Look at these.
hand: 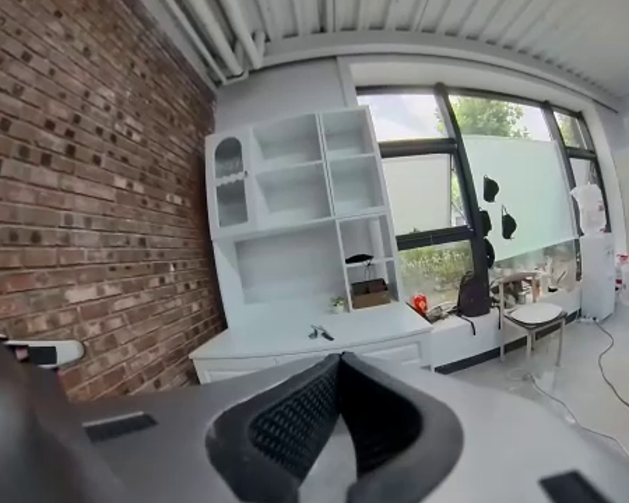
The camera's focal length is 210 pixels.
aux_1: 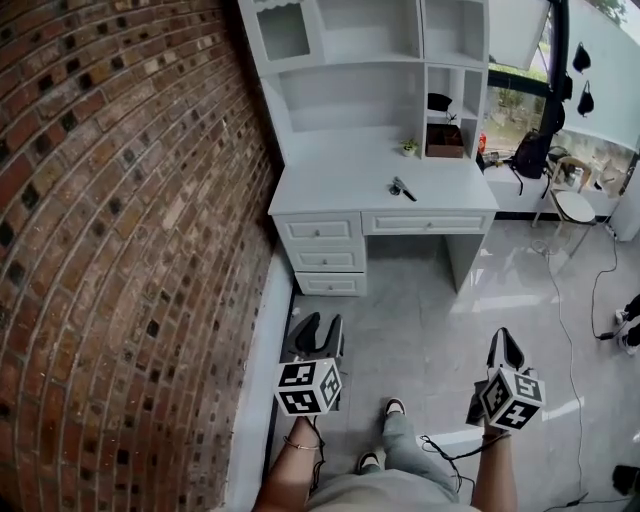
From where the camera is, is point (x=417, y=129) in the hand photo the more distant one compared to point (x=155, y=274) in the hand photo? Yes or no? yes
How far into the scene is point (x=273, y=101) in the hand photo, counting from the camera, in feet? roughly 4.7 feet
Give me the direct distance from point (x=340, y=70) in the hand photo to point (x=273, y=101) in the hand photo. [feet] roughly 1.9 feet
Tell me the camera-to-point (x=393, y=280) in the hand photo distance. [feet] roughly 3.6 feet
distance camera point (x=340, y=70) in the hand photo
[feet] roughly 4.5 feet
